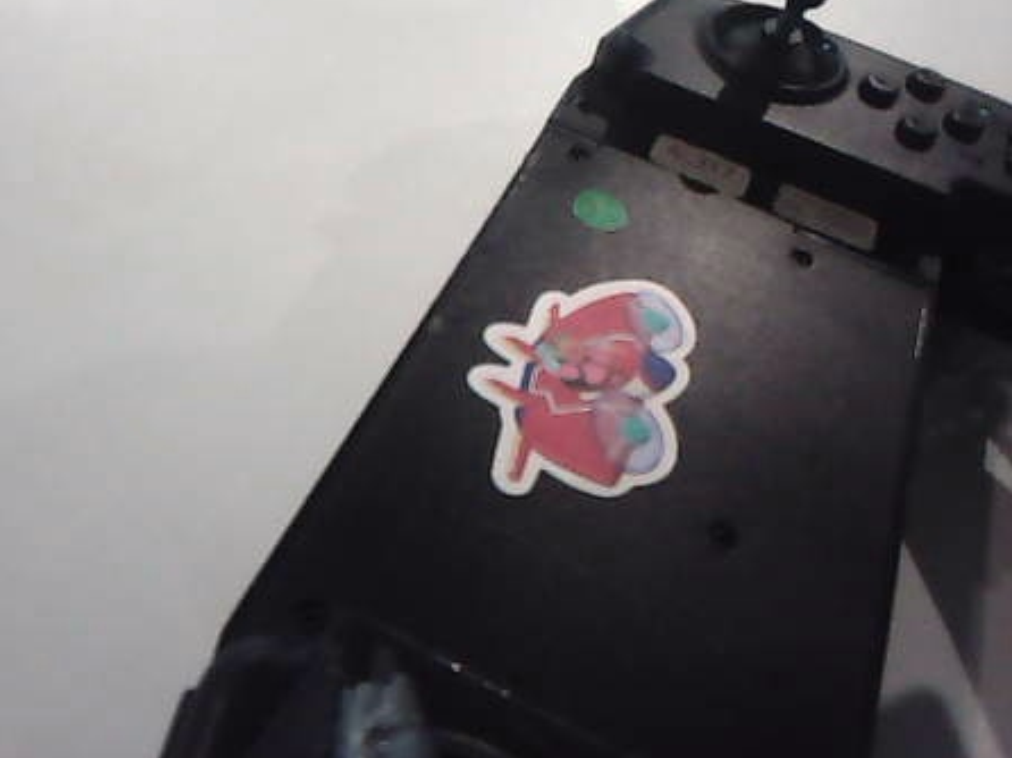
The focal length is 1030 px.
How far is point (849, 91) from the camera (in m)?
0.21
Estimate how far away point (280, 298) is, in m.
0.19
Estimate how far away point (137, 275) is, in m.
0.19
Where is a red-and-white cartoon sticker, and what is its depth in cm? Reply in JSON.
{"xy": [586, 380], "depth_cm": 16.1}
